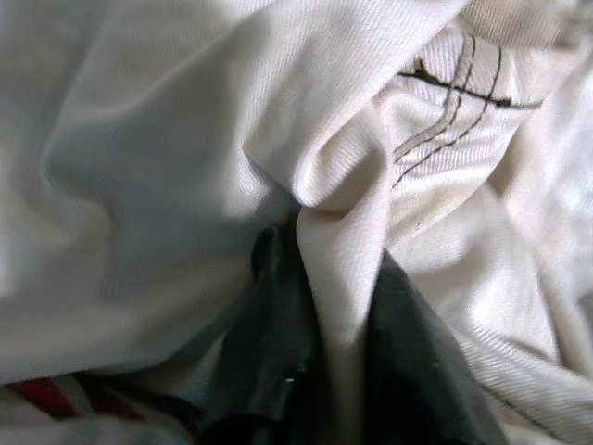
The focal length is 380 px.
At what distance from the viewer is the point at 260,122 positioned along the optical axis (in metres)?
0.07

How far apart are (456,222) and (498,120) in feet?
0.09

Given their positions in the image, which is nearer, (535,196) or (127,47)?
(127,47)

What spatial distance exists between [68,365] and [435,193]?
0.316 ft

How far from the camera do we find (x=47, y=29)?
7.9 centimetres

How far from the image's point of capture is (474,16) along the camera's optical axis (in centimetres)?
8.5

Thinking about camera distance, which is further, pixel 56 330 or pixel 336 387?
pixel 56 330

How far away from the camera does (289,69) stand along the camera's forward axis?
2.63 inches

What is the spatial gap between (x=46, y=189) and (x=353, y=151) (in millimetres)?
68

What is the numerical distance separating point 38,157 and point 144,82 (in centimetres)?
3.1

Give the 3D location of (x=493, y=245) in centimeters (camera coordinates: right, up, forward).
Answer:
(5.5, -0.7, 10.0)

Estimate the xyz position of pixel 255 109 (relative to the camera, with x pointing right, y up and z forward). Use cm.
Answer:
(-0.7, 2.0, 7.0)

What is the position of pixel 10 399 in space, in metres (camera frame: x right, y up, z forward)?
(-0.068, -0.043, 0.088)

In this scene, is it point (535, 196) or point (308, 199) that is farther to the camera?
point (535, 196)

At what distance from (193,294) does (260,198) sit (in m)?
0.03

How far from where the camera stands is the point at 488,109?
0.08m

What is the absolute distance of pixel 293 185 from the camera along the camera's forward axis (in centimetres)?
7.0

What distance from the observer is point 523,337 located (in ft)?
0.32

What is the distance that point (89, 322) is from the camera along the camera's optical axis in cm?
8.7

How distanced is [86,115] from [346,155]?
5.4 centimetres

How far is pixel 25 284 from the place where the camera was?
0.09 metres
